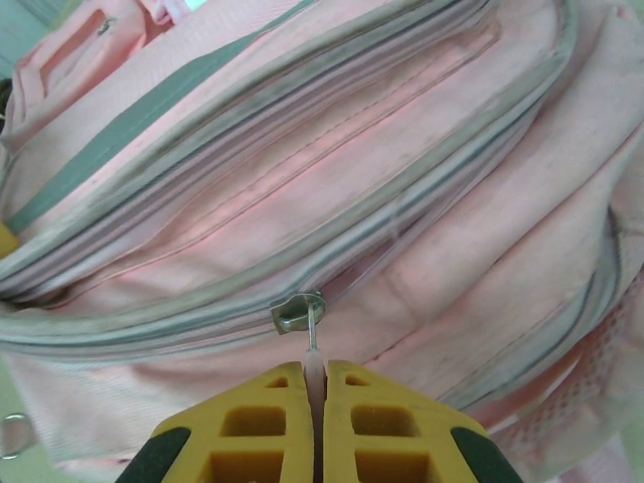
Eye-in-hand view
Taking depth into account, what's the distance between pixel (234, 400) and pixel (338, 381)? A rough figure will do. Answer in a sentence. In the real scene, pixel (234, 400) and pixel (338, 381) are separated by 2 cm, point to point.
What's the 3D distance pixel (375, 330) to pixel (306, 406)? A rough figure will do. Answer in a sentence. The 3D distance between pixel (375, 330) and pixel (306, 406) comes to 6 cm.
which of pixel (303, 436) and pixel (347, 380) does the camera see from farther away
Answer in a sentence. Comparing how far pixel (303, 436) and pixel (347, 380) are from the camera, the farther is pixel (347, 380).
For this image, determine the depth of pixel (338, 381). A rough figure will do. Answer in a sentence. The estimated depth of pixel (338, 381) from the camera is 8 cm.
